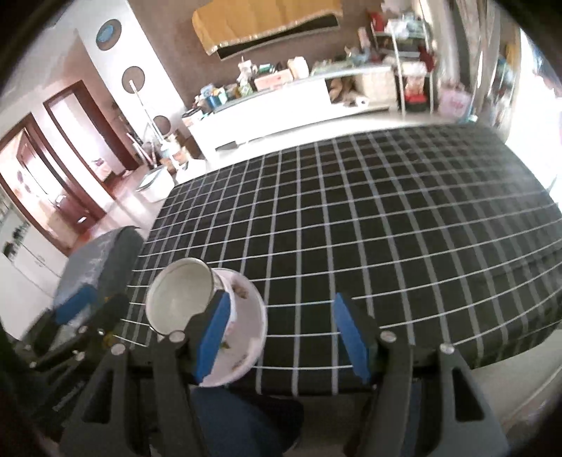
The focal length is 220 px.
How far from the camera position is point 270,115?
1419 mm

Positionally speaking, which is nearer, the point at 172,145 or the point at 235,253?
the point at 235,253

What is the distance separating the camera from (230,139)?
62.21 inches

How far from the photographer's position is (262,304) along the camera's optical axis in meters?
0.277

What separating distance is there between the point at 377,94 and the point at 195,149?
1623 millimetres

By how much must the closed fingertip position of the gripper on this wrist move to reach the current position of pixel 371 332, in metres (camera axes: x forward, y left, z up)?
(-0.051, -0.036, -0.003)

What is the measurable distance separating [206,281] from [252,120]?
154.0 centimetres

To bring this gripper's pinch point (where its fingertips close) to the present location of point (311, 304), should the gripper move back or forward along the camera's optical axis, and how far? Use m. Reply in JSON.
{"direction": "forward", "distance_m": 0.156}

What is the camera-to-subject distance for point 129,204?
187.8 cm

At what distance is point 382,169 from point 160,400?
18.60 inches

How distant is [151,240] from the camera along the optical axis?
1.696 feet

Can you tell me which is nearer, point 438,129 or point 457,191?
point 457,191

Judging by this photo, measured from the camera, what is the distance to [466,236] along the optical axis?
25.2cm

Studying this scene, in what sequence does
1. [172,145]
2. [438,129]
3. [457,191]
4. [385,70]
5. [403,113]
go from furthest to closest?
[172,145] > [403,113] > [385,70] > [438,129] > [457,191]

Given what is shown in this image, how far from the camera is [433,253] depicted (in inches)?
10.32

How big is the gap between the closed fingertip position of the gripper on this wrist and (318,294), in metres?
0.174

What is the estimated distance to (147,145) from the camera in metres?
1.699

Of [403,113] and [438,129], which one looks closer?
[438,129]

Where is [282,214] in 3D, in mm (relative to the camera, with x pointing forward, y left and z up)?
(409, 1, 45)

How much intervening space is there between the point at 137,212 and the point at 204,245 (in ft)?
5.666

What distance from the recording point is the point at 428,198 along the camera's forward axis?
321 millimetres

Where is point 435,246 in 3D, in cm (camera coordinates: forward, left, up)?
(26.7, -23.3, -1.3)

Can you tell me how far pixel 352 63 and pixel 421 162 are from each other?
1343 mm

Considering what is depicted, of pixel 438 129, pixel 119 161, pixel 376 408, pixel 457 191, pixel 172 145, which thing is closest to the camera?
pixel 376 408

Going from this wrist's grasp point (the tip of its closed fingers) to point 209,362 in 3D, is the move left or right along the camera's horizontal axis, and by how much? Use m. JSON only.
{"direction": "left", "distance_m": 0.031}

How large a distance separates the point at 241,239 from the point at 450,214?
387 mm

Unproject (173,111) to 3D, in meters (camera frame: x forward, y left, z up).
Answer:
(1.575, 1.026, 1.188)
